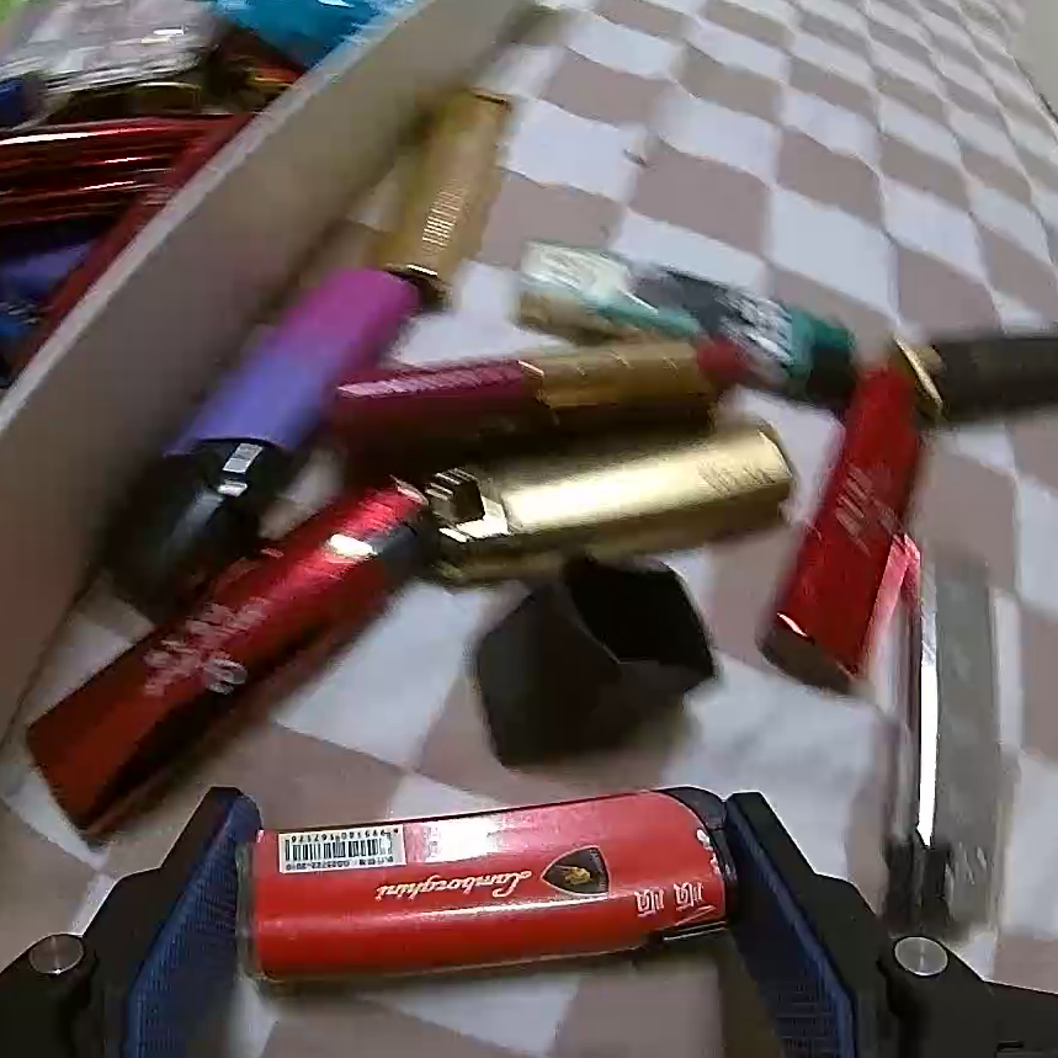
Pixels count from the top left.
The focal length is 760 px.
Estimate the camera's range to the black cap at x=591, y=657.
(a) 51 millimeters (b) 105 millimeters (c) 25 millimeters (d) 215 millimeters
(b)
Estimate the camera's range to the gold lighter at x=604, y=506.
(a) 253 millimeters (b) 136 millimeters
(b)
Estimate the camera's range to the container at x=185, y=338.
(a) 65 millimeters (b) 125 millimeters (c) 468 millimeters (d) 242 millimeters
(b)
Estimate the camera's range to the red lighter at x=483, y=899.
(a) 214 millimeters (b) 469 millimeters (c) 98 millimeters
(c)
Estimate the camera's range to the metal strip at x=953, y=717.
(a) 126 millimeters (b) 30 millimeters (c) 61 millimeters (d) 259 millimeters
(a)
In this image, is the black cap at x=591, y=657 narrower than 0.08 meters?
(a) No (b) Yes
(b)
